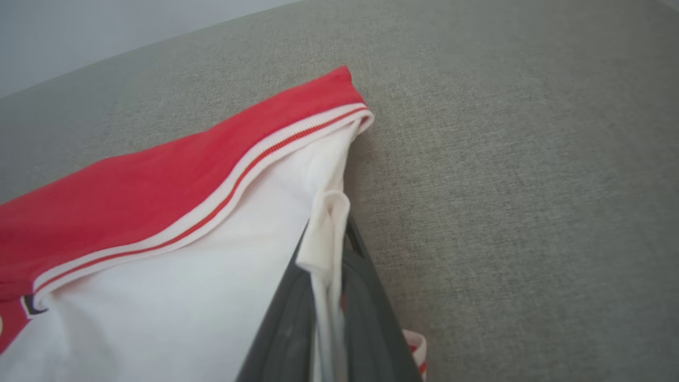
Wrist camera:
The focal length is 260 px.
Q1. Hey, which is nearer the camera, the surface at (x=280, y=27) or the surface at (x=581, y=24)? Answer in a sentence.
A1. When the surface at (x=280, y=27) and the surface at (x=581, y=24) are compared by distance to the camera, the closer is the surface at (x=581, y=24).

Q2. Do you think the surface at (x=434, y=218) or the surface at (x=99, y=31) is closer to the camera? Answer in a sentence.
A2. Between the surface at (x=434, y=218) and the surface at (x=99, y=31), the lens is nearest to the surface at (x=434, y=218).

Q3. The surface at (x=395, y=228) and the surface at (x=103, y=199): which of them is farther from the lens? Answer in a sentence.
A3. Ranking the surface at (x=395, y=228) and the surface at (x=103, y=199) by depth, the farther comes out as the surface at (x=103, y=199).

